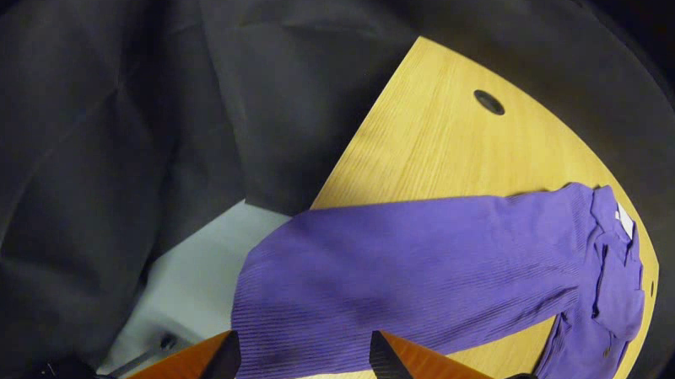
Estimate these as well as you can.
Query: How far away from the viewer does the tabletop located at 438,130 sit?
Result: 29.5 centimetres
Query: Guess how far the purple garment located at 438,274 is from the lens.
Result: 20.7 centimetres
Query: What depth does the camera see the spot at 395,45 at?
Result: 48.6 centimetres
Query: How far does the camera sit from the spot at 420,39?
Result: 41.7 centimetres
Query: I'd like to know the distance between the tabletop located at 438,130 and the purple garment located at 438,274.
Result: 18.4 centimetres
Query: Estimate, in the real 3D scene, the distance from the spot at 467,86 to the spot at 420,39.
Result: 14.9 centimetres
